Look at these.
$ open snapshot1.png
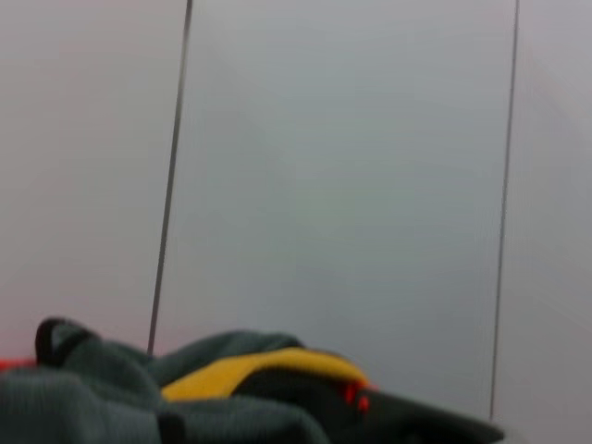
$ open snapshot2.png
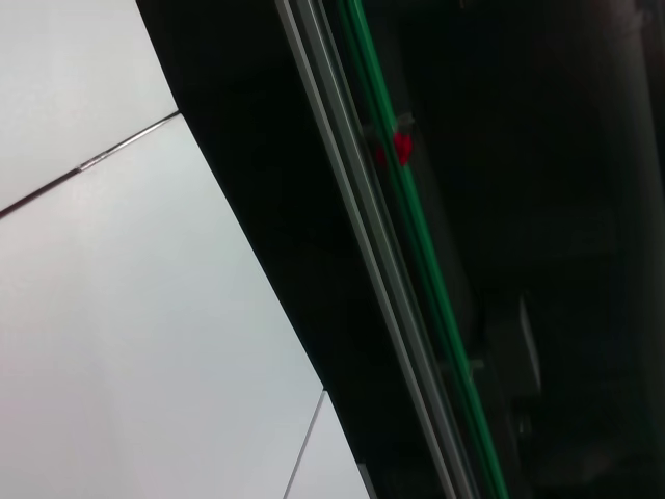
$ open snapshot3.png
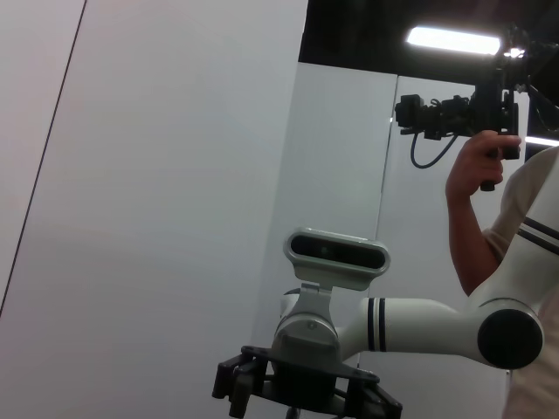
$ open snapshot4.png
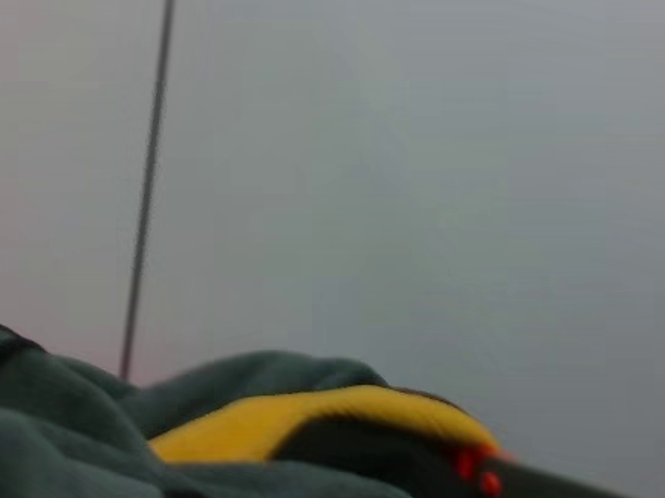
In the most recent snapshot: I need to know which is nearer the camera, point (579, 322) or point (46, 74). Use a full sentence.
In the comparison between point (579, 322) and point (46, 74), the closer to the camera is point (46, 74).
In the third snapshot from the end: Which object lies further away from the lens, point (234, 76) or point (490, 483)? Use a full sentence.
Looking at point (234, 76) and point (490, 483), the one further back is point (490, 483).
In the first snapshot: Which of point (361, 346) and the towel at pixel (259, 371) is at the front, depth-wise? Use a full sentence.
Of point (361, 346) and the towel at pixel (259, 371), the shallower in depth is the towel at pixel (259, 371).
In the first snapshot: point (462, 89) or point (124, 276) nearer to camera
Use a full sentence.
Checking point (462, 89) against point (124, 276), the one with less depth is point (124, 276).
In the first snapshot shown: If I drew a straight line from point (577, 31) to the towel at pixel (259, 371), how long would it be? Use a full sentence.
distance from point (577, 31) to the towel at pixel (259, 371) is roughly 63.4 cm
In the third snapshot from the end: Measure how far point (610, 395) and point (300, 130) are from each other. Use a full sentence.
Taking depth into account, point (610, 395) and point (300, 130) are 160.8 cm apart.
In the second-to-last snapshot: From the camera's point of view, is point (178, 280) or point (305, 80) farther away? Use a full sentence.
Of the pair point (305, 80) and point (178, 280), the one farther out is point (305, 80).
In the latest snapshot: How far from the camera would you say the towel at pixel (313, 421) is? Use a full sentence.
The towel at pixel (313, 421) lies at roughly 34.8 cm from the camera.
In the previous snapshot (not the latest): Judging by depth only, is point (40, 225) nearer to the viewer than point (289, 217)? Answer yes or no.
yes
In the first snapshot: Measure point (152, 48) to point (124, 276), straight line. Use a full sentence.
The direct distance between point (152, 48) and point (124, 276) works out to 17.4 cm.
